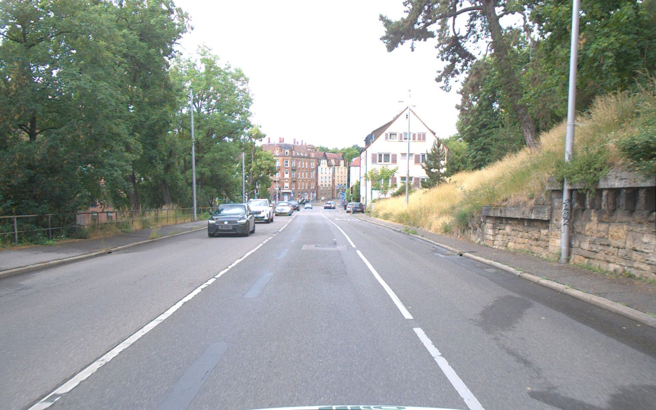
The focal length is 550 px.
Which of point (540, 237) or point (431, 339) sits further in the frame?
point (540, 237)

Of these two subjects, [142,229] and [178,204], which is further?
[178,204]

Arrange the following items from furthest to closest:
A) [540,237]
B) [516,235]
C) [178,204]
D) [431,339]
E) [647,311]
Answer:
[178,204]
[516,235]
[540,237]
[647,311]
[431,339]

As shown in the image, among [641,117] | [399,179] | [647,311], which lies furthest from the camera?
[399,179]

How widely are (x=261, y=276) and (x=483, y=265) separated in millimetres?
6013

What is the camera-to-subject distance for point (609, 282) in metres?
10.0

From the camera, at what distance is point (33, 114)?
1778 cm

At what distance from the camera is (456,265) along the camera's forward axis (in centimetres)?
1385

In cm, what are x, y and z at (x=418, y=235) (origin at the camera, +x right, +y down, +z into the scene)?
(391, 149, 2529)

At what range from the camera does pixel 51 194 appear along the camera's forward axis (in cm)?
1845

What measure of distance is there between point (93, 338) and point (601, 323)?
6395mm

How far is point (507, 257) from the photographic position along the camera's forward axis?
14.8m

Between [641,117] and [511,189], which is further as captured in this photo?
[511,189]

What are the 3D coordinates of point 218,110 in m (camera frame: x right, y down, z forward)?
(-10.47, -7.91, 50.27)

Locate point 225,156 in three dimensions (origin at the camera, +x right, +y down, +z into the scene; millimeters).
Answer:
(-9678, -3824, 49477)

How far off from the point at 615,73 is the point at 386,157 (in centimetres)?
5809

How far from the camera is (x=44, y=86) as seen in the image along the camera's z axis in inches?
872

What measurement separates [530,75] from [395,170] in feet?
165

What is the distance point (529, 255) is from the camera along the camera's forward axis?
48.6 feet

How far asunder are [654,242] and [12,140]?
56.9ft

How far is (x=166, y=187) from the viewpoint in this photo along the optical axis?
36465mm

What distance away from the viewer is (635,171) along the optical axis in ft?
33.3

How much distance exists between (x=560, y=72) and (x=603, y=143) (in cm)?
457
